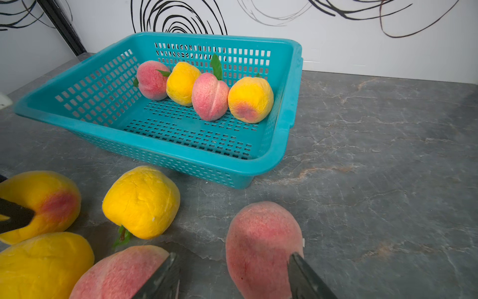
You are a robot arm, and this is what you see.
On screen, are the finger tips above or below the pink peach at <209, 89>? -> below
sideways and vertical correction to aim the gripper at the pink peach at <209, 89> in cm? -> left: 4.6, up: 4.6
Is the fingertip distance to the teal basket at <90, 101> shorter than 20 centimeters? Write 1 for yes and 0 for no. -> 0
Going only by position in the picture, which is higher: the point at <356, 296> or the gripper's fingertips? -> the gripper's fingertips
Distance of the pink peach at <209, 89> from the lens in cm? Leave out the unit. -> 27.4
